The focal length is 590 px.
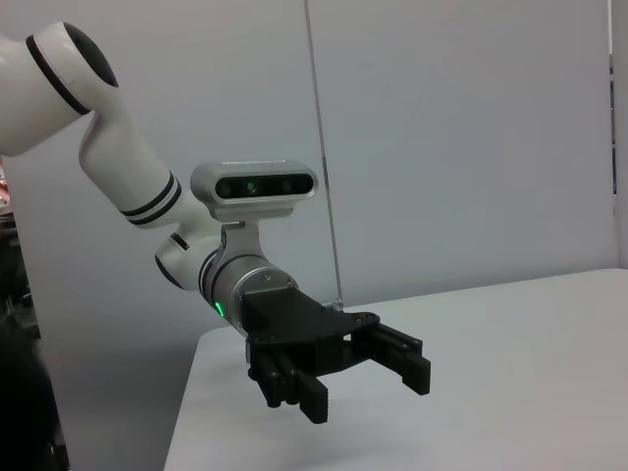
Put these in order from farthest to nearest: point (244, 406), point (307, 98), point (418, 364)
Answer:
point (307, 98) > point (244, 406) > point (418, 364)

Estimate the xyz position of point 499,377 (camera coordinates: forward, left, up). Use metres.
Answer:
(0.608, -0.182, -0.143)

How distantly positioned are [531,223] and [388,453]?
0.474 metres

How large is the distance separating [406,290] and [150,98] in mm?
441

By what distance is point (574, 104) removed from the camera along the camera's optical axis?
2.696 feet

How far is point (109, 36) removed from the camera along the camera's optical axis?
2.484 ft

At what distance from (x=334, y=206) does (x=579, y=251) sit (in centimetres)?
36.5

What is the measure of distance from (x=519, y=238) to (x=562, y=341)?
0.704 ft

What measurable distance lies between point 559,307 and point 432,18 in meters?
0.410

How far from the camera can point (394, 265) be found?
2.802 ft

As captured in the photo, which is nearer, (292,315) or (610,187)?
(292,315)

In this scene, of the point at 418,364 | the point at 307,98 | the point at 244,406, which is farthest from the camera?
the point at 307,98

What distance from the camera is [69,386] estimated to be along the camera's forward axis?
0.843 meters

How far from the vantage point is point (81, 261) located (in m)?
0.805

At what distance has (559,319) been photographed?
0.741 meters

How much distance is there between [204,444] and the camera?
0.557 m

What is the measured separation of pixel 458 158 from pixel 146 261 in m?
0.452

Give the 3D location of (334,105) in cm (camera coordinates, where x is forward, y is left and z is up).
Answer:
(79.7, -1.8, 17.6)

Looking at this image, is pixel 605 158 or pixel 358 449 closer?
pixel 358 449

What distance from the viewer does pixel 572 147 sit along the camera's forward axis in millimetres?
835

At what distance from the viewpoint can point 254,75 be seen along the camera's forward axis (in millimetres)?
780

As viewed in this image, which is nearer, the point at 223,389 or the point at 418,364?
the point at 418,364

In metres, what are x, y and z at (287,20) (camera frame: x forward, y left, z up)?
(0.768, 0.043, 0.279)
